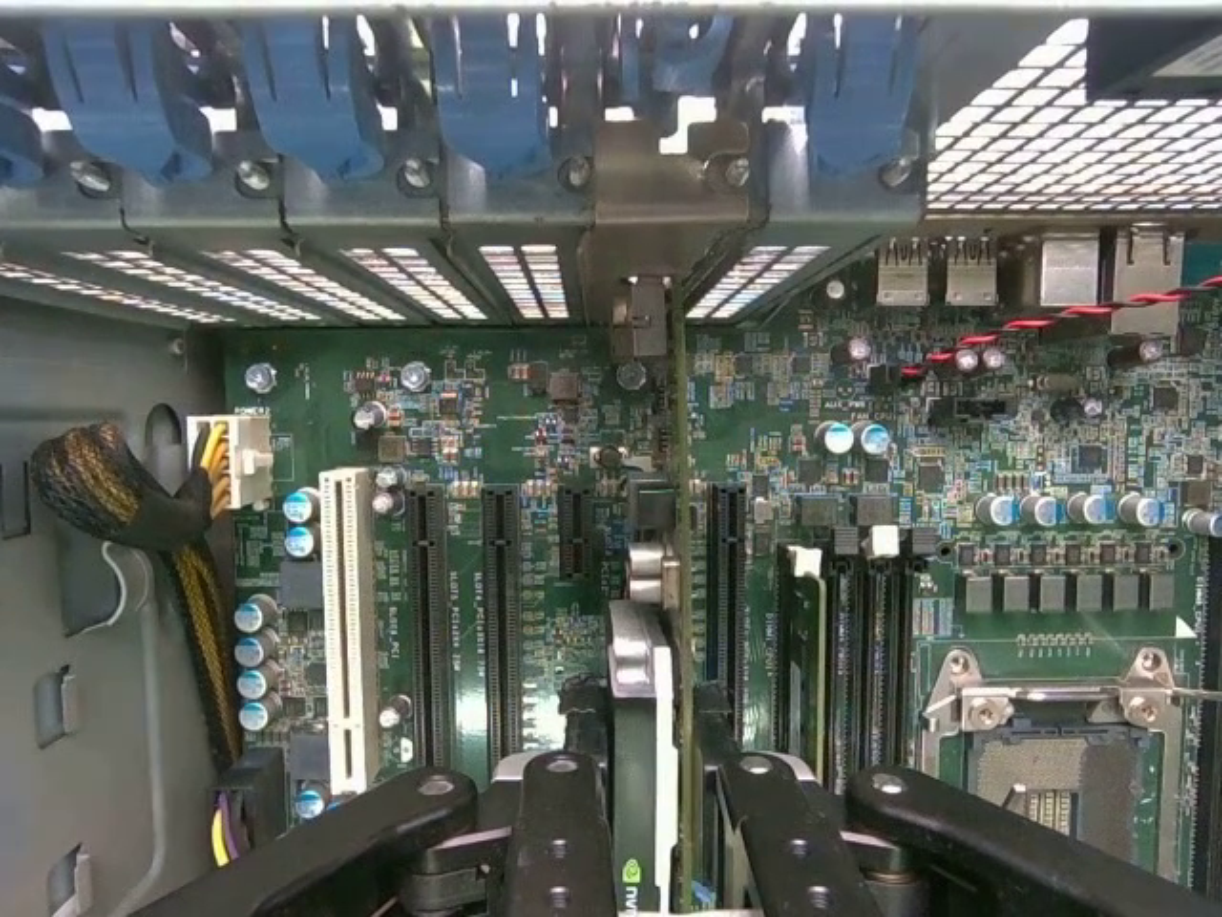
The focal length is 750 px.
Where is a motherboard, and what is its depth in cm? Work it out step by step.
Location: (948, 554)
Endpoints: (234, 515), (1207, 587)
Size in pixels = √((1207 - 234)² + (587 - 515)²) = 976 px
Actual size ≈ 27.6 cm
Depth = focal length · actual size / size in pixels = 750 · 27.6 / 976 = 21.2 cm
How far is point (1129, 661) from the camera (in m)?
0.214
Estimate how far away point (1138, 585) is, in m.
0.210
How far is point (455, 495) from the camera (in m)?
0.207
